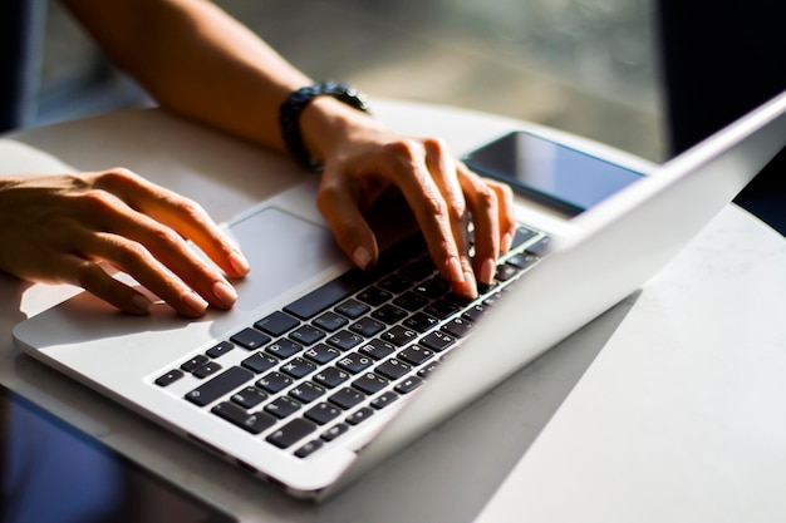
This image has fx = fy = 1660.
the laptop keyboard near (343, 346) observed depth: 98.7 centimeters
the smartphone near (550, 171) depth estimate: 120.6 centimeters
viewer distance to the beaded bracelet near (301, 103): 124.8 centimeters
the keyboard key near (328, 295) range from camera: 104.2 centimeters
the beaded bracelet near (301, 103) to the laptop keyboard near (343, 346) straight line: 31.3 centimeters
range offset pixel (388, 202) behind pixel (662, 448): 21.0 centimeters
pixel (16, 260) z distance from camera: 106.8 centimeters
